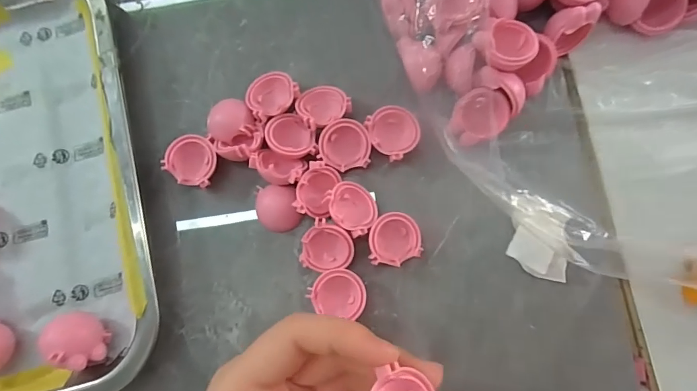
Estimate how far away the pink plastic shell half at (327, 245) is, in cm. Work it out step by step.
Edges: (301, 245), (354, 245)
True size ~ 2.9 cm
Size in the image = 354 - 301 = 53 px
Focal length ~ 400 px
Distance = focal length * true size / size in the image = 400 * 2.9 / 53 = 21.9 cm
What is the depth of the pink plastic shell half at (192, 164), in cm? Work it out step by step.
Edges: (160, 161), (216, 161)
True size ~ 3.4 cm
Size in the image = 216 - 160 = 56 px
Distance = focal length * true size / size in the image = 400 * 3.4 / 56 = 24.3 cm
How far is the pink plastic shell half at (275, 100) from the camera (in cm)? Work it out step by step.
Edges: (252, 112), (296, 83)
True size ~ 3.3 cm
Size in the image = sqrt((296 - 252)**2 + (112 - 83)**2) = 53 px
Distance = focal length * true size / size in the image = 400 * 3.3 / 53 = 24.9 cm
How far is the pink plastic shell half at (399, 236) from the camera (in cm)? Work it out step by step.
Edges: (395, 211), (395, 266)
True size ~ 3.1 cm
Size in the image = 266 - 211 = 55 px
Distance = focal length * true size / size in the image = 400 * 3.1 / 55 = 22.5 cm
